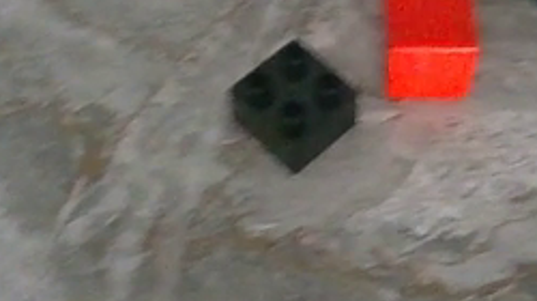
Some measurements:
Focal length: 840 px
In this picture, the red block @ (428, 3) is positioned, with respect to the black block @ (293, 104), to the right.
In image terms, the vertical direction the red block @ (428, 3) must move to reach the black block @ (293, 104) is down.
